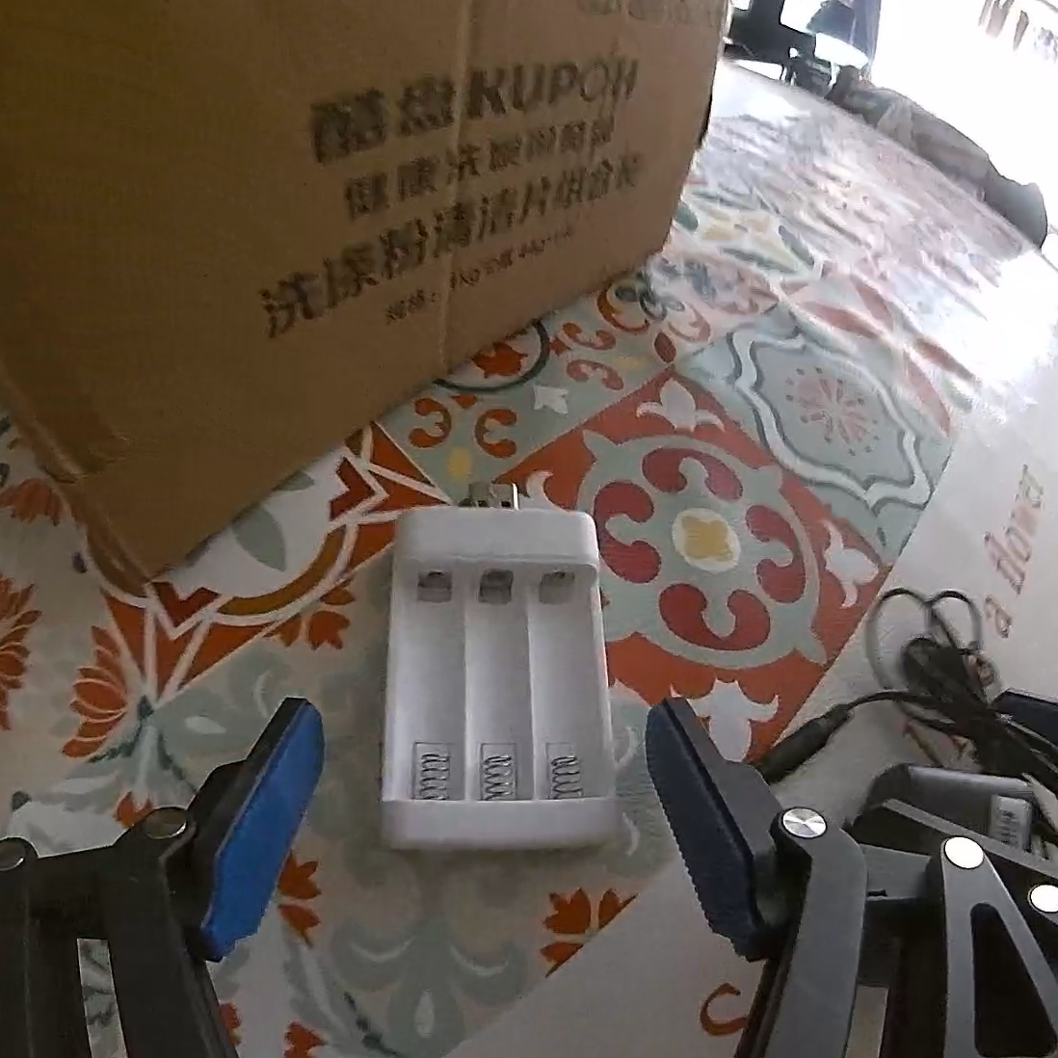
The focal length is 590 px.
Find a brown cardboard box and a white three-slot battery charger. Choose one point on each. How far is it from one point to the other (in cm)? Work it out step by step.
Brown cardboard box: at (301, 143), depth ~ 8.0 cm
White three-slot battery charger: at (498, 673), depth ~ 12.5 cm
Gap in the image plane ~ 10.2 cm
Depth gap = 12.5 - 8.0 = 4.5 cm
Straight-line distance = sqrt(gap in the image plane**2 + depth gap**2) = sqrt(10.2**2 + 4.5**2) = 11.1 cm
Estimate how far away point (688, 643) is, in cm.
13.9
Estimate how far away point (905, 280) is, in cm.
26.0
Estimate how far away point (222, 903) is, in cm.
6.3
